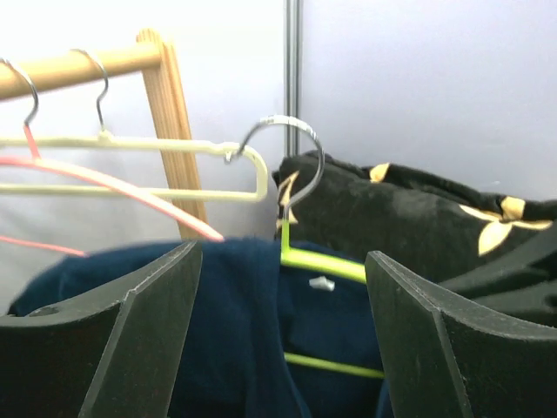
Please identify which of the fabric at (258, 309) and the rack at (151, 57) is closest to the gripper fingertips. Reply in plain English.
closer: the fabric
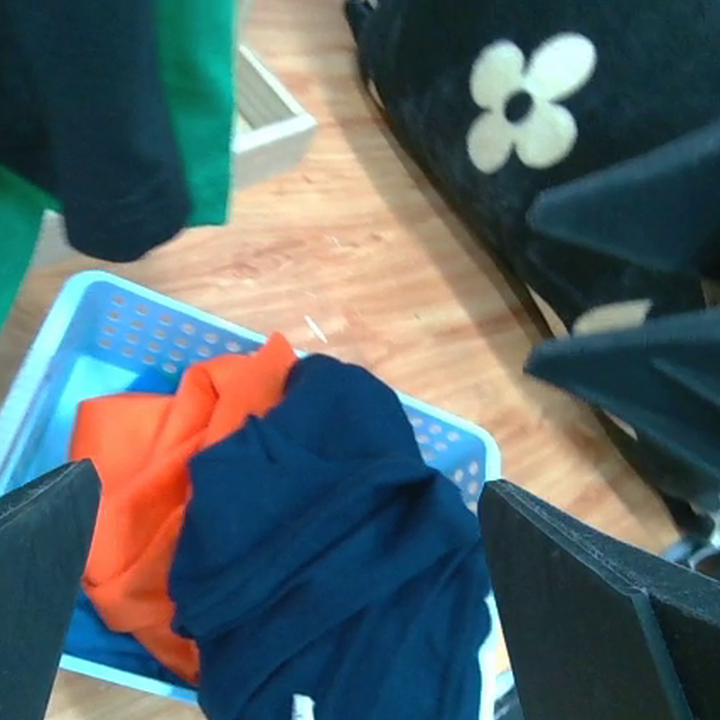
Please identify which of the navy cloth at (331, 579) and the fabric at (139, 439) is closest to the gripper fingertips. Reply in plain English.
closer: the navy cloth
